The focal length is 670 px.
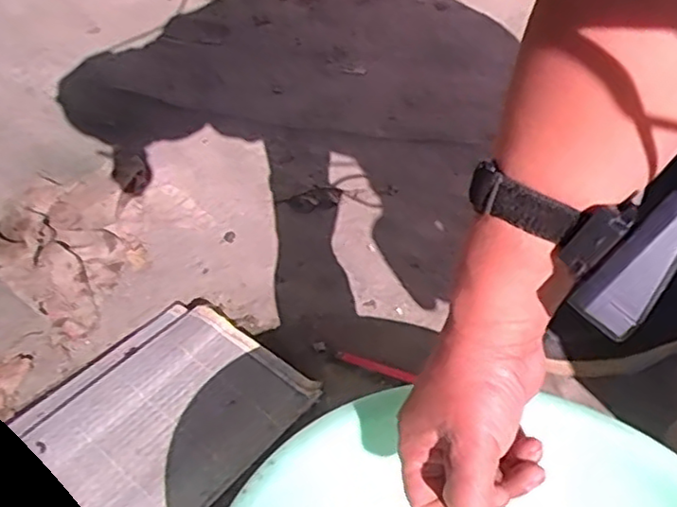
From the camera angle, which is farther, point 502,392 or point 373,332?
point 373,332

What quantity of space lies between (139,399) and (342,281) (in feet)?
0.863

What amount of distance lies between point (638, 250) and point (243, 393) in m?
0.419

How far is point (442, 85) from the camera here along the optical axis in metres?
1.136

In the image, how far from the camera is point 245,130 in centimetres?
103.5

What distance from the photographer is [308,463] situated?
17.62 inches

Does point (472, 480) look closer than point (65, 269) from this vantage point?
Yes

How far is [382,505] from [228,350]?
0.780 feet

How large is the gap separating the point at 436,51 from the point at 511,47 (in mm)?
136

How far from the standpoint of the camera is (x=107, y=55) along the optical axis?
118.0cm

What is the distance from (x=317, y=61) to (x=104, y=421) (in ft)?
2.552

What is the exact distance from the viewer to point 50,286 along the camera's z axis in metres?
0.766

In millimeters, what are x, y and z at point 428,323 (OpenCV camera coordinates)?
(96, 74, 714)

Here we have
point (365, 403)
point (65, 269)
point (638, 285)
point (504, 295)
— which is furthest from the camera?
point (65, 269)

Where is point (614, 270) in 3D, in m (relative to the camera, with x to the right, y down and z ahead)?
(0.127, 0.008, 0.312)

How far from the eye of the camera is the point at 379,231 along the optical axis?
870 mm

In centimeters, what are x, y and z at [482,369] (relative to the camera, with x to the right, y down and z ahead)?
(7.4, 6.0, 34.7)

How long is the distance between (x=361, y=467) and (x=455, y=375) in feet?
0.556

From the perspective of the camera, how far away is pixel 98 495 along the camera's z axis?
22.25 inches

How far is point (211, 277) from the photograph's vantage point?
79.2 cm

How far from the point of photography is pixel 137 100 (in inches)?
43.99

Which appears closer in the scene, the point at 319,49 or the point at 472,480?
the point at 472,480

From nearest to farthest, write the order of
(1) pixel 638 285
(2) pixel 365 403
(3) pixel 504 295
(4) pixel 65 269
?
(1) pixel 638 285, (3) pixel 504 295, (2) pixel 365 403, (4) pixel 65 269
